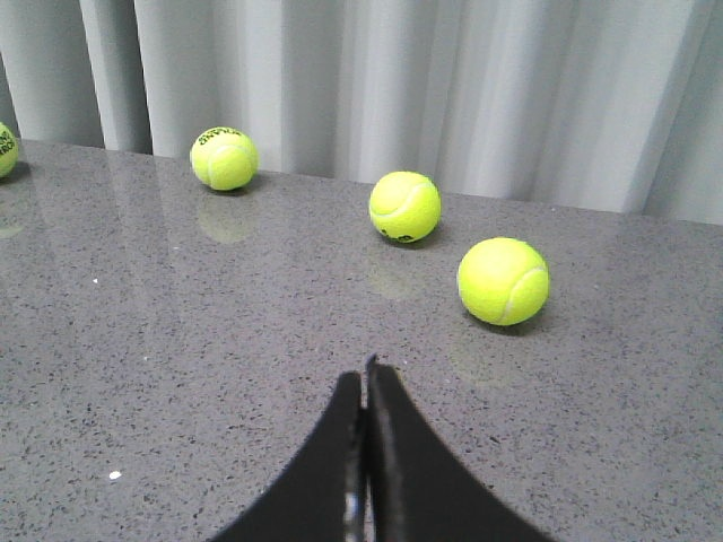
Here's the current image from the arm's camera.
- What's the actual width across the ball, in meters?
- 0.066 m.
- Find the depth of the ball. Report lengths in meters.
- 0.395 m.
